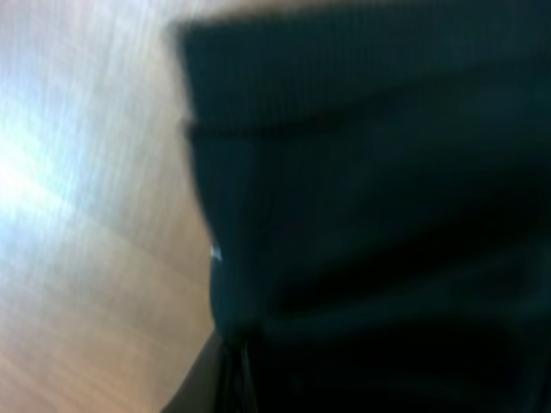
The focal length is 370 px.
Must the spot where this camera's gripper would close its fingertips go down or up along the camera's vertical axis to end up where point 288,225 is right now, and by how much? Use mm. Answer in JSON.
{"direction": "up", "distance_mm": 30}

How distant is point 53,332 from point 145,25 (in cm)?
8.4

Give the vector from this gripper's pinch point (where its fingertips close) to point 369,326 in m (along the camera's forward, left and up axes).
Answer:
(0.004, -0.034, 0.003)

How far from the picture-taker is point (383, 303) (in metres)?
0.096

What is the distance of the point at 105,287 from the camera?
0.093m

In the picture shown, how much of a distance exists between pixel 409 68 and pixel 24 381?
0.132 metres

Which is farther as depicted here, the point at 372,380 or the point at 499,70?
the point at 372,380

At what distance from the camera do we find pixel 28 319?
0.096 meters

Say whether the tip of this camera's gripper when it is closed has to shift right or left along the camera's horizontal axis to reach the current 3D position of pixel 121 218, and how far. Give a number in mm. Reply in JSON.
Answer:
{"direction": "left", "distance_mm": 27}

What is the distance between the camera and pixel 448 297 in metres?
0.096

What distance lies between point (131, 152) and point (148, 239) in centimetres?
2.2

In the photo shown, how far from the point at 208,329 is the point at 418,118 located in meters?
0.072

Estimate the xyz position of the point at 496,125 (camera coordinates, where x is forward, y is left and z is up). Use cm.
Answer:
(8.0, -4.5, 1.7)

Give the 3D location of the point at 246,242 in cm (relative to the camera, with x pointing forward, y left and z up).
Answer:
(8.9, 0.7, -0.9)

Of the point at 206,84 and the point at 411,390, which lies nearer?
the point at 206,84

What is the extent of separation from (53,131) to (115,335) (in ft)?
0.185

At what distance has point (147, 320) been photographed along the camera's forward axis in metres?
0.097

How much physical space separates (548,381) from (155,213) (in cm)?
11.3

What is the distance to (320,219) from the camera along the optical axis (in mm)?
87

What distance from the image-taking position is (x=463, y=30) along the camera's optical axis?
0.073 metres

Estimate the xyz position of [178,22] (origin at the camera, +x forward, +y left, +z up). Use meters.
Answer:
(0.071, 0.019, 0.036)

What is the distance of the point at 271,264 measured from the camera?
9.1cm

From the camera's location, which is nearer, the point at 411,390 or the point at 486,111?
the point at 486,111

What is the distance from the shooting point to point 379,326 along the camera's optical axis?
99 mm

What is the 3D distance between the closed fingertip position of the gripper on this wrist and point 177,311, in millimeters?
18
